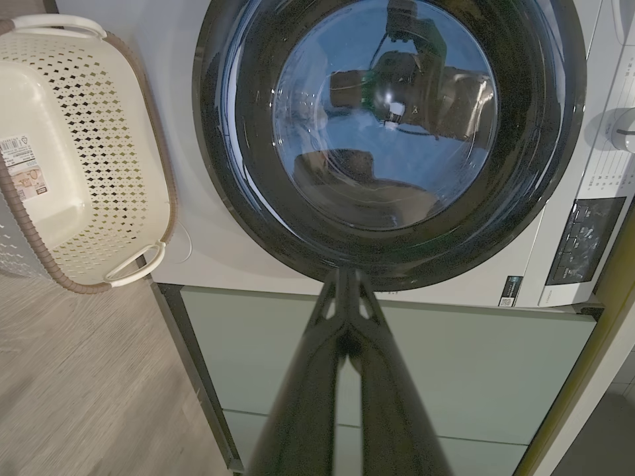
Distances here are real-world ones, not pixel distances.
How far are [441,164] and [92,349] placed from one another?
2.124 feet

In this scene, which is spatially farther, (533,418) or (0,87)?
(533,418)

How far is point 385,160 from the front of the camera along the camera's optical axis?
46.0cm

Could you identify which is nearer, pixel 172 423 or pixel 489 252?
pixel 489 252

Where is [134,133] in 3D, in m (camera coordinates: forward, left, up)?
(0.500, 0.273, 0.157)

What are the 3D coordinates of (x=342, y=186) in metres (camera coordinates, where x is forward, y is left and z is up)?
(0.492, -0.037, 0.078)

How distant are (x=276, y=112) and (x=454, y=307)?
1.409ft

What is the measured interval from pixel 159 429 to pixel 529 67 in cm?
98.1

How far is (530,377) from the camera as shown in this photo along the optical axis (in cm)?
58.4

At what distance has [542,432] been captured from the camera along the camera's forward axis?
2.186 feet

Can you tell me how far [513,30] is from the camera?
1.100 ft

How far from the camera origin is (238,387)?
81.2cm

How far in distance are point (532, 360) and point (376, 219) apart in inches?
15.93

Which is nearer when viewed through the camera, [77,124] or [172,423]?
[77,124]

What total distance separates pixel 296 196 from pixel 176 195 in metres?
0.204

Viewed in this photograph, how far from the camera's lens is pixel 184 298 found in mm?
683

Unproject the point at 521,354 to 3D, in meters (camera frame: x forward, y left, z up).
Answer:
(0.559, -0.372, -0.214)

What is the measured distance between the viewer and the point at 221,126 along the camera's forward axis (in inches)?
17.50

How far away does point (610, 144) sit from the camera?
374 mm

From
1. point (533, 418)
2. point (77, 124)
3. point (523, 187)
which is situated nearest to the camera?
point (523, 187)

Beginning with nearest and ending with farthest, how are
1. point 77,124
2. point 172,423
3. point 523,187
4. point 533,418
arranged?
point 523,187 < point 77,124 < point 533,418 < point 172,423

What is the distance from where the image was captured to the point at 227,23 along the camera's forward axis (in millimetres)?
383

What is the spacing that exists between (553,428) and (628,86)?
66.7cm
